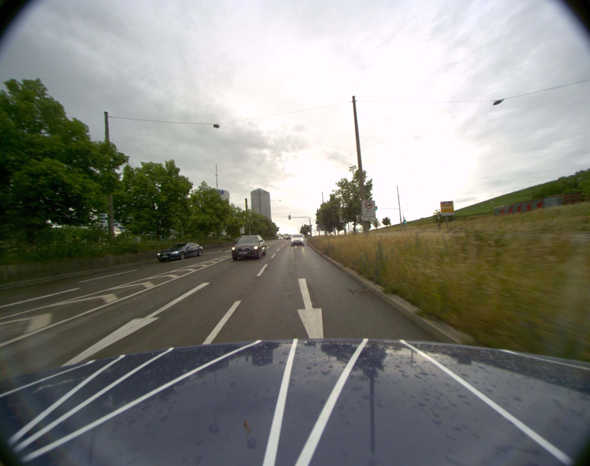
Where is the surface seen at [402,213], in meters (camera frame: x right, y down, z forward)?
(26.91, -5.49, 52.66)

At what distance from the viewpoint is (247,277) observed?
329 inches

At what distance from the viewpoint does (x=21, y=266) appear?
1020 cm

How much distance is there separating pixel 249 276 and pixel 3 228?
1326cm

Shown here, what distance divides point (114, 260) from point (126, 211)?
705 centimetres

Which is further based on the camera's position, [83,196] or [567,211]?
[567,211]

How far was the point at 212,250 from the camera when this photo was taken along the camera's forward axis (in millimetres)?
28466

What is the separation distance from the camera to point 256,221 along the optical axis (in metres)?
55.5

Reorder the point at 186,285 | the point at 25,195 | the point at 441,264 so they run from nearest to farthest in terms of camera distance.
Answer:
the point at 441,264, the point at 186,285, the point at 25,195

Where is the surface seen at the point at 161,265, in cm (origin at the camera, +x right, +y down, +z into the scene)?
(-928, 210, 1425)

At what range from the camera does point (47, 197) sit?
34.7 feet

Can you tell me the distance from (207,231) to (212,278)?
71.7 ft

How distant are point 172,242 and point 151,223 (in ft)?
9.69

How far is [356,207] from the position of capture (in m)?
21.0

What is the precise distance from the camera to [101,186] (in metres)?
13.9

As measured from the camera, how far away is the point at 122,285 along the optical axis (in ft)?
26.3

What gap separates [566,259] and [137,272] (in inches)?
656

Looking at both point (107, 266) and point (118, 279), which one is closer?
point (118, 279)

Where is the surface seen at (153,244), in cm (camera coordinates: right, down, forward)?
(-1327, 86, 1922)

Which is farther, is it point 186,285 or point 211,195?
point 211,195

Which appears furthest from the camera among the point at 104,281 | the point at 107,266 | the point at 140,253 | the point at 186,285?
the point at 140,253

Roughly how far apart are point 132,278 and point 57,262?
19.9ft

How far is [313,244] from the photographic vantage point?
2434 cm
